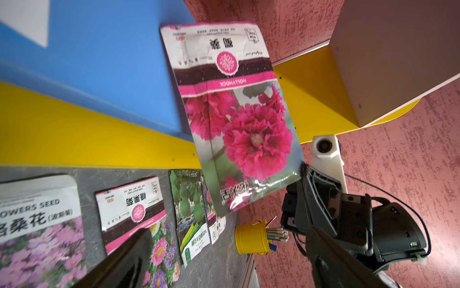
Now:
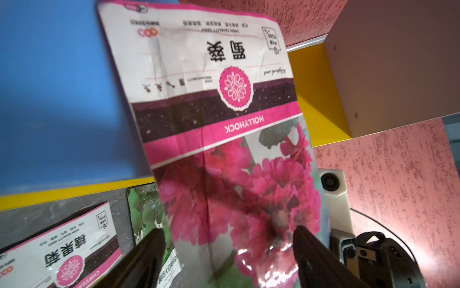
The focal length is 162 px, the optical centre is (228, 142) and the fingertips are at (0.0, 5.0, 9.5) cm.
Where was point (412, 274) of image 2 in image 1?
[411, 231]
